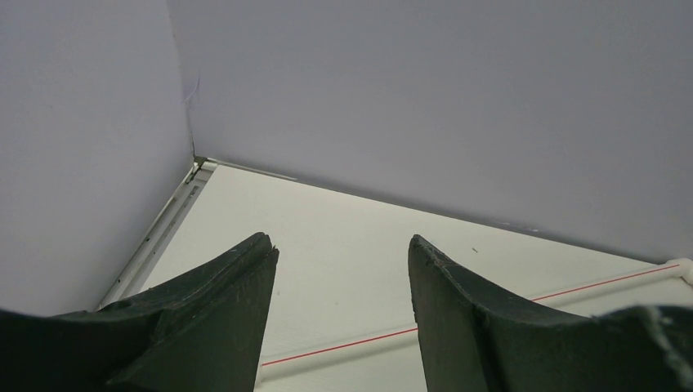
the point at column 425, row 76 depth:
53.9 cm
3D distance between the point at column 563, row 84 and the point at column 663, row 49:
11.7 cm
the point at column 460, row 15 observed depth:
47.2 cm
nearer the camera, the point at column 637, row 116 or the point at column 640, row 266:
the point at column 637, row 116
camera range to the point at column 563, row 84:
51.4 cm
